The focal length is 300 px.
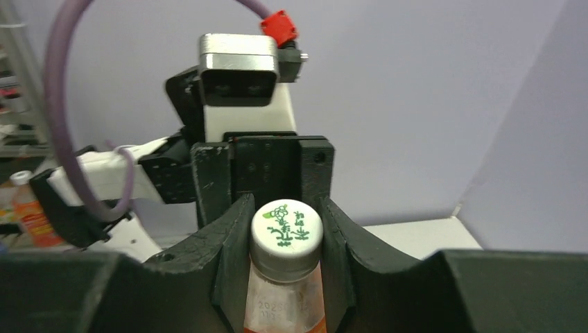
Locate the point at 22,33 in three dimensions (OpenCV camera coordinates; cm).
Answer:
(-42.3, -20.8, 46.7)

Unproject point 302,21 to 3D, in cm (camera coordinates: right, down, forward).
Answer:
(2.0, -26.2, 54.2)

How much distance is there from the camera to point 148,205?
741mm

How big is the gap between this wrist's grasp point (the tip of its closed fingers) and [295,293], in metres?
0.043

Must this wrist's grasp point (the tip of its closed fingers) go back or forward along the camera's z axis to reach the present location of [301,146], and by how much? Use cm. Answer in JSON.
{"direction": "forward", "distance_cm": 2.9}

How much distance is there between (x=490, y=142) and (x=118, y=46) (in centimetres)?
89.7

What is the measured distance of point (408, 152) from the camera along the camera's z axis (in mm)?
774

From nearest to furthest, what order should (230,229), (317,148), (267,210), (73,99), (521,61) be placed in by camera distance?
(230,229) < (267,210) < (317,148) < (73,99) < (521,61)

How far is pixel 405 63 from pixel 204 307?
665mm

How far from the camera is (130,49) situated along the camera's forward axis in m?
0.520

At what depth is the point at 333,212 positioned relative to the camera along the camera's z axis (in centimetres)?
11.9

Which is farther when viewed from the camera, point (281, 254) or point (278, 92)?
point (278, 92)

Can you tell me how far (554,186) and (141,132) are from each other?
2.958ft

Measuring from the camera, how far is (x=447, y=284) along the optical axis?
1.36 inches

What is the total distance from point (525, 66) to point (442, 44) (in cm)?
23.9

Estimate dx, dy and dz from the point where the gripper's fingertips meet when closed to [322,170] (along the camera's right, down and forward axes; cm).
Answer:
(2.2, -1.6, 3.2)

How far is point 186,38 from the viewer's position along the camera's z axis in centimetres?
52.6

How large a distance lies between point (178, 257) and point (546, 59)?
87.5 centimetres

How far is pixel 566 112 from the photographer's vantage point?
630 mm

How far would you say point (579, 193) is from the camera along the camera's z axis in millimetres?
618

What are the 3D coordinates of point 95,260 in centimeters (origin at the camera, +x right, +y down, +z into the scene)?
(-2.2, 1.1, 3.4)

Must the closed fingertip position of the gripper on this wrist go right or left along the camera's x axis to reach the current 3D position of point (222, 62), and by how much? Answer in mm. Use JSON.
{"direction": "left", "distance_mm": 31}

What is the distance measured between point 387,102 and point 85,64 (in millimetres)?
599

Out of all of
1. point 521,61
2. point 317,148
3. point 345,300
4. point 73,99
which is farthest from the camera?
point 521,61

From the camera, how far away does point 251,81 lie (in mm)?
159

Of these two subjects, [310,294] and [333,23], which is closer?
[310,294]
